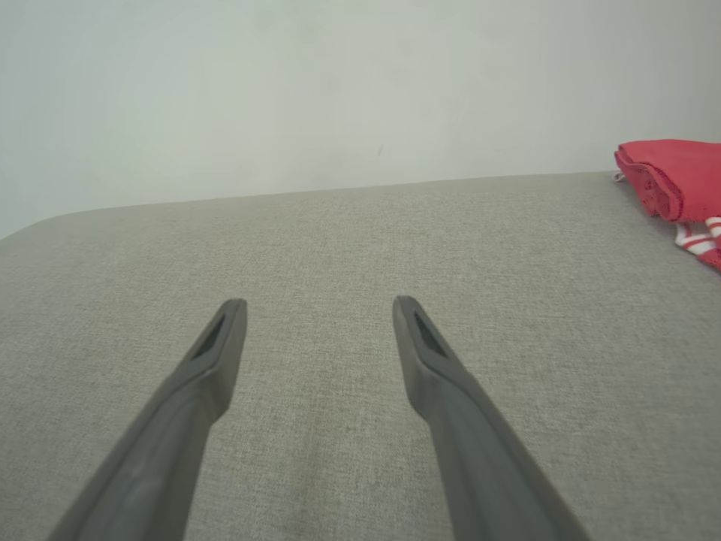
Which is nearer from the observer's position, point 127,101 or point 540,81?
point 540,81

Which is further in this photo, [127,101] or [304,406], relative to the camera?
[127,101]

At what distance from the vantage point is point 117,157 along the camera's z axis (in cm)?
67.1

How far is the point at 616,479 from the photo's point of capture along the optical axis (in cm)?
14.0

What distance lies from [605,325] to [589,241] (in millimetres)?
89

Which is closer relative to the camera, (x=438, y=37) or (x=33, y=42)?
(x=438, y=37)

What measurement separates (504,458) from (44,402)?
0.265 meters

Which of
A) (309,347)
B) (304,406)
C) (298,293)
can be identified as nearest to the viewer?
(304,406)

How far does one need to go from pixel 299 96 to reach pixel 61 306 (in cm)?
43.7

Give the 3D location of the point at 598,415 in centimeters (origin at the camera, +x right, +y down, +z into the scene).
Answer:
(10.5, 6.4, 16.1)

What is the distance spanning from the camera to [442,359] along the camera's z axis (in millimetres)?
86

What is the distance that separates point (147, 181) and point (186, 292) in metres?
0.530

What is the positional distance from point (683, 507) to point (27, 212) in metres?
1.122

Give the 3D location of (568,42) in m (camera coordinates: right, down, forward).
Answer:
(0.256, -0.281, 0.479)

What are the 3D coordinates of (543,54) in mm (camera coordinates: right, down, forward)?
(230, -272, 490)

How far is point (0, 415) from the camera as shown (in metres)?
0.198

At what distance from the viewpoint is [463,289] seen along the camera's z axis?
23.7 cm

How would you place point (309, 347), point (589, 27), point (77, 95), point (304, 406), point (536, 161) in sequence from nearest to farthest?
point (304, 406) → point (309, 347) → point (589, 27) → point (536, 161) → point (77, 95)

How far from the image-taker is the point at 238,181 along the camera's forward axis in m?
0.652

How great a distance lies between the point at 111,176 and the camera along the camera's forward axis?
0.695 m

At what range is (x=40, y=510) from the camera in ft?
0.503

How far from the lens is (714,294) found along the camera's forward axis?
0.212 metres

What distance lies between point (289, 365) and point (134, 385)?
3.79 inches
